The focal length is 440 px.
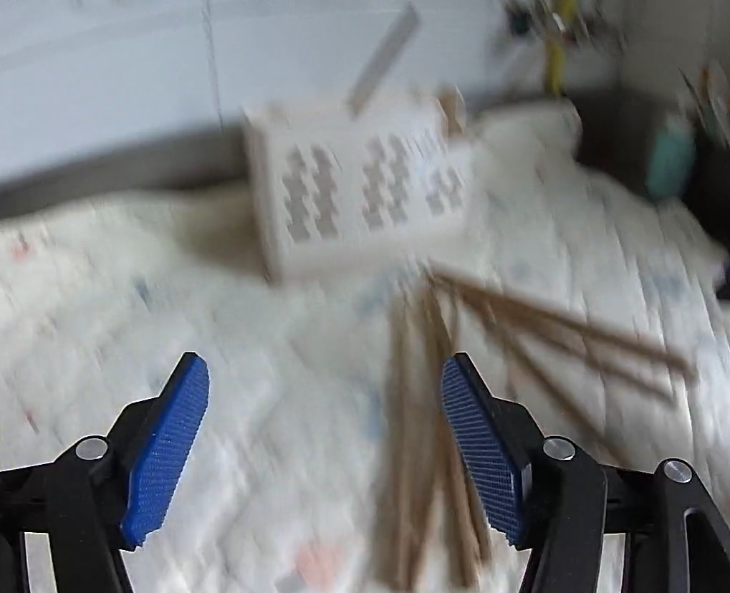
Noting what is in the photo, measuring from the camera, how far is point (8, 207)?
1.000 ft

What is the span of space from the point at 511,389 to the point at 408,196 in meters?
0.174

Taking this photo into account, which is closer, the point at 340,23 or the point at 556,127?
the point at 340,23

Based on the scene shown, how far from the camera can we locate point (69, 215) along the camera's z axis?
328 millimetres

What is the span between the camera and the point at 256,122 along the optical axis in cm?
27.9

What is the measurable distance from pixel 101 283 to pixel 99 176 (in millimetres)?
99

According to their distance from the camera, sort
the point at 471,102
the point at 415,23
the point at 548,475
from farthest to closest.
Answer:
1. the point at 471,102
2. the point at 415,23
3. the point at 548,475

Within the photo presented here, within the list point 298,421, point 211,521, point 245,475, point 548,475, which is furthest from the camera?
point 298,421

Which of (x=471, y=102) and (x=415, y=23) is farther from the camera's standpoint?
(x=471, y=102)

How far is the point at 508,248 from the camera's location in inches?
16.45

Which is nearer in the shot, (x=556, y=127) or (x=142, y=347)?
(x=142, y=347)

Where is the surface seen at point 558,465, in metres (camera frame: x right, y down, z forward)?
(0.035, 0.031, 0.071)

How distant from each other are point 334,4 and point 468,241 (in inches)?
10.65

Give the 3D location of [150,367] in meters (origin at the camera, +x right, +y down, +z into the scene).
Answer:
(-0.152, 0.054, 0.289)

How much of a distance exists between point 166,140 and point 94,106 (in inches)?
3.08

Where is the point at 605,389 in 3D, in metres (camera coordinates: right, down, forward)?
(0.171, 0.070, 0.277)

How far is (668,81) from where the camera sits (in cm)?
51.6

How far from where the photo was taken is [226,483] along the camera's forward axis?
22.5cm

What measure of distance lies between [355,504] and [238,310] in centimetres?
18.5

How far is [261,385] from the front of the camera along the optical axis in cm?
28.4

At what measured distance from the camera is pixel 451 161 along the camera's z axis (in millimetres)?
356

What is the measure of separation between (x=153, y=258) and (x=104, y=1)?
24.4 cm

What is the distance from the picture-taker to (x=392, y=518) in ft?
0.703
